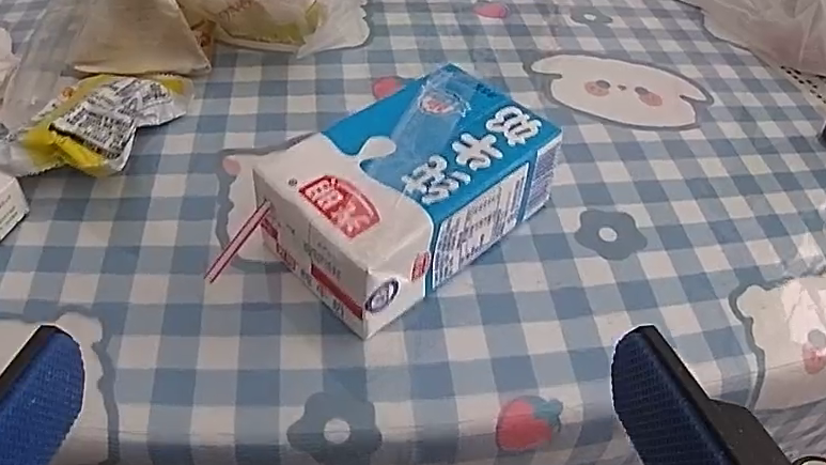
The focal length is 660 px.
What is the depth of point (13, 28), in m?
0.41
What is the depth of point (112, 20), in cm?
32.2
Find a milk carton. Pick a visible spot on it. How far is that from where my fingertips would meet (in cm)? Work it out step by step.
Where the fingertips would meet: pixel (359, 334), depth ≈ 12.9 cm
Milk carton: pixel (388, 202), depth ≈ 22.8 cm
Forward = object depth - fingertip depth = 22.8 - 12.9 = 9.9 cm
Right of the fingertips ≈ 1.1 cm
Down from the fingertips ≈ -1.9 cm
Straight-line distance = √(forward² + right² + down²) = √(9.9² + 1.1² + (-1.9)²) = 10.1 cm
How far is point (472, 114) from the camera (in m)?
0.26
